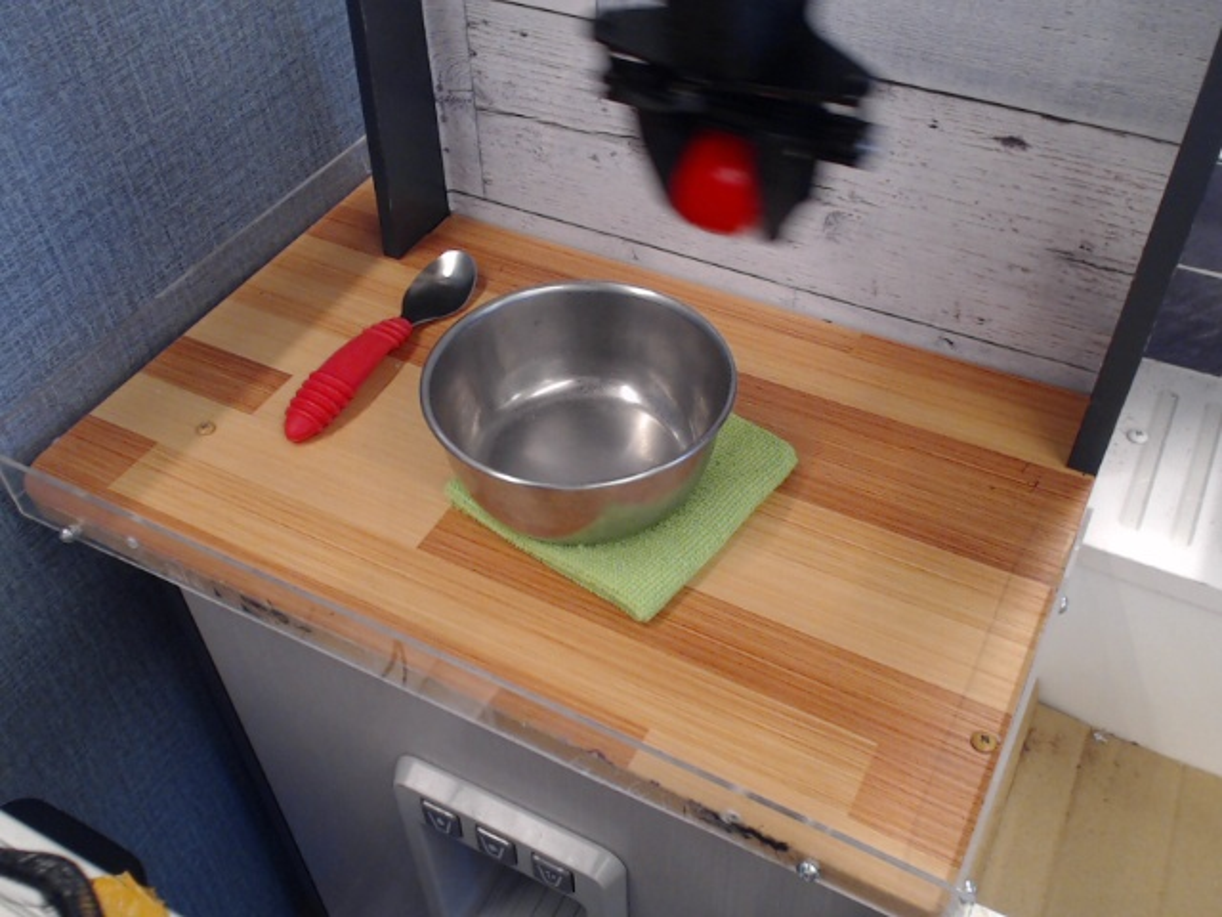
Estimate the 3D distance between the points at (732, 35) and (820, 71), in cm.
2.9
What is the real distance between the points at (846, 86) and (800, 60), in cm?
2.0
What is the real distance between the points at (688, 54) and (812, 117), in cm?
4.4
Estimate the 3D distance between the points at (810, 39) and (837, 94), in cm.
2.8
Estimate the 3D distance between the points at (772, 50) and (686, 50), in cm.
2.7
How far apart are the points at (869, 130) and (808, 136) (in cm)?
1.9
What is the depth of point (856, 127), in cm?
35.5
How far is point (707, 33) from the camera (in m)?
0.345
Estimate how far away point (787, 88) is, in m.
0.348
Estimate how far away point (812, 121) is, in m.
0.364
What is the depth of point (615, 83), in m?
0.397
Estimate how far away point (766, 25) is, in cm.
35.4
